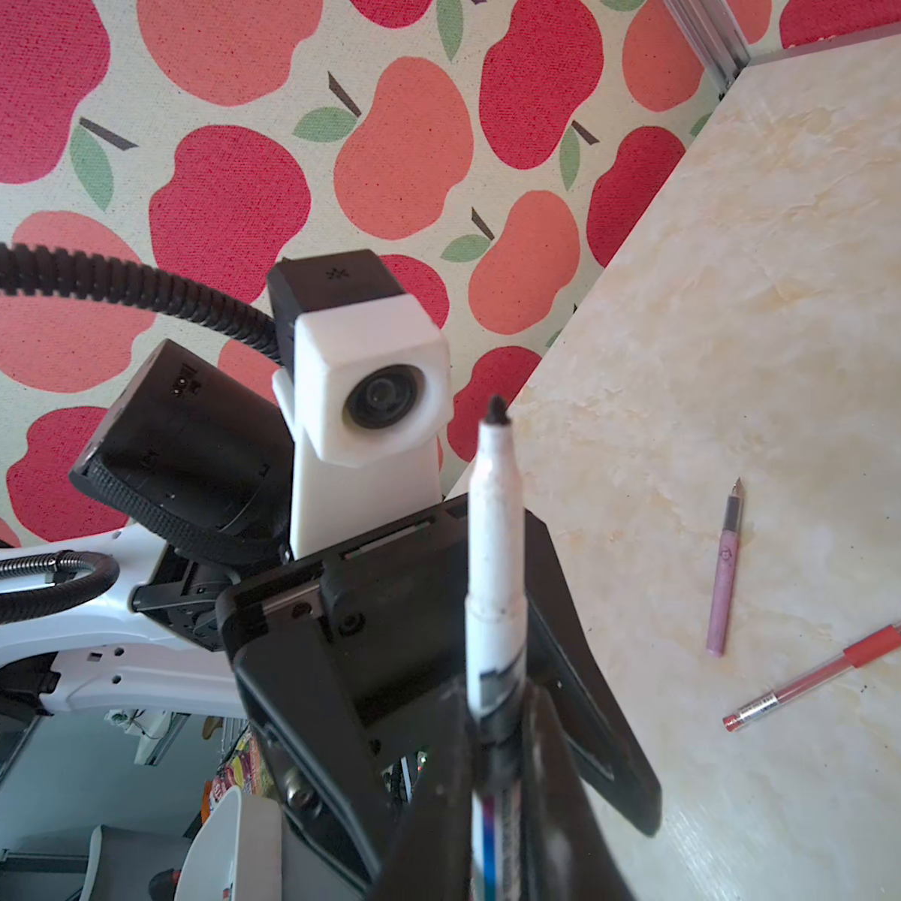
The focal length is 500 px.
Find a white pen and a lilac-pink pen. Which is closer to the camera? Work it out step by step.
White pen: at (495, 489), depth: about 7.0 cm
Lilac-pink pen: at (735, 498), depth: about 38.3 cm
Depths: 7.0 < 38.3
Closer to the camera: white pen
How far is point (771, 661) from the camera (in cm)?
32.3
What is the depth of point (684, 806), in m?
0.33
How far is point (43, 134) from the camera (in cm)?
46.7
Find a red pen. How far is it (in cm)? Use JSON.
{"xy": [890, 636], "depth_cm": 28.0}
